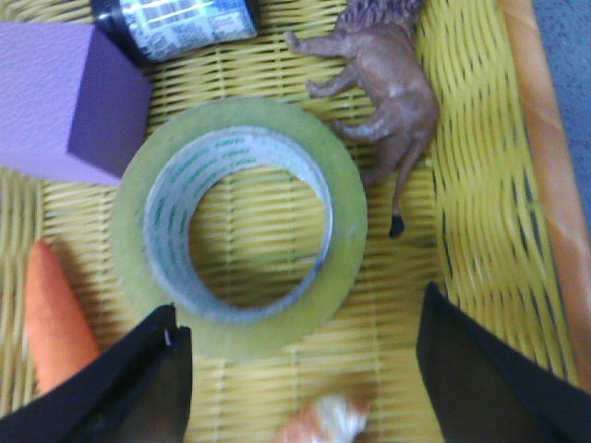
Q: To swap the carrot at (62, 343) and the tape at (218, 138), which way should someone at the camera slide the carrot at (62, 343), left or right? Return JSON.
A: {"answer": "right"}
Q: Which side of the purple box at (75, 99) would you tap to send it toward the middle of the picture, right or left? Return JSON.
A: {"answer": "left"}
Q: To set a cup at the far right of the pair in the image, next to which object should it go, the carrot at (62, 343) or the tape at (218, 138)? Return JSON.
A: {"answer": "the tape"}
